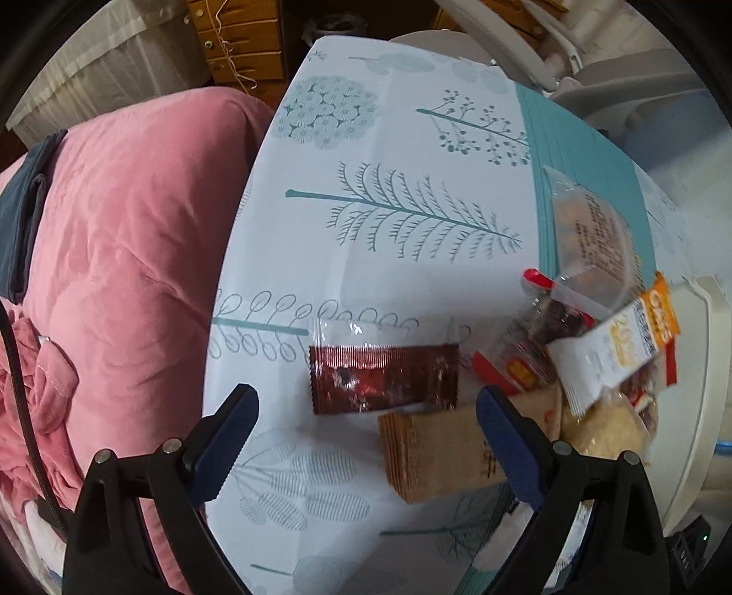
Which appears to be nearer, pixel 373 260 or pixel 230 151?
pixel 373 260

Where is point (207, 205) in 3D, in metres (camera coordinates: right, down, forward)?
(-0.225, -0.151, 0.341)

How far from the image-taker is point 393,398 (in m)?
0.157

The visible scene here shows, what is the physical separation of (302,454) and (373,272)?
11.7cm

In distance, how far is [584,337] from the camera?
0.447 ft

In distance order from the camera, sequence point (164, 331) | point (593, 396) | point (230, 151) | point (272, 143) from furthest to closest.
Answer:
point (230, 151) → point (164, 331) → point (272, 143) → point (593, 396)

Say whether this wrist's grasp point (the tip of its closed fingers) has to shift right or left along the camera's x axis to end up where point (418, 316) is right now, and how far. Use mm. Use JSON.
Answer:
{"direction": "right", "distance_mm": 32}

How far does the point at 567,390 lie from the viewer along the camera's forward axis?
0.142 meters

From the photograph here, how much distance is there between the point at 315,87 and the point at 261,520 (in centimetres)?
32.8

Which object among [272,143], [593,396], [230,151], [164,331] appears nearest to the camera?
[593,396]

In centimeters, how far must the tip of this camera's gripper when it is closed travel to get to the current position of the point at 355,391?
2.8

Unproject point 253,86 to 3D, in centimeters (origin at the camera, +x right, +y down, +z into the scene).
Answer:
(-46.0, -93.1, 82.4)

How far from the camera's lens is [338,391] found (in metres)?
0.155

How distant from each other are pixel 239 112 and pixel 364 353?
0.429m

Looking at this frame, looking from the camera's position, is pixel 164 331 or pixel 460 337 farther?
pixel 164 331

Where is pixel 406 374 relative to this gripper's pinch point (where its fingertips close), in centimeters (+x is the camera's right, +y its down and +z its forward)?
(2.5, 0.2, 2.9)

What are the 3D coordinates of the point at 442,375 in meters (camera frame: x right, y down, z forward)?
(0.047, 0.039, 0.162)

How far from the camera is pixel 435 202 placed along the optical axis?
175mm

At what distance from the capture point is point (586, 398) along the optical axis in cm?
13.3

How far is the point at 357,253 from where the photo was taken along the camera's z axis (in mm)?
166

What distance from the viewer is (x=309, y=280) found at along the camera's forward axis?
0.529ft

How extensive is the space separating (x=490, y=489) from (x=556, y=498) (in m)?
0.149

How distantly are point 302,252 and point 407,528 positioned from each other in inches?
7.75

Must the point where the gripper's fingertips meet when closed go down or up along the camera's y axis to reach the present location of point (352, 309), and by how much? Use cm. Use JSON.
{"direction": "up", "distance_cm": 3.6}

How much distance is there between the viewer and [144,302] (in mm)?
285

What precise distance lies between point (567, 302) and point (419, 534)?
0.188m

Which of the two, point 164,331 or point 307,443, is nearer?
point 307,443
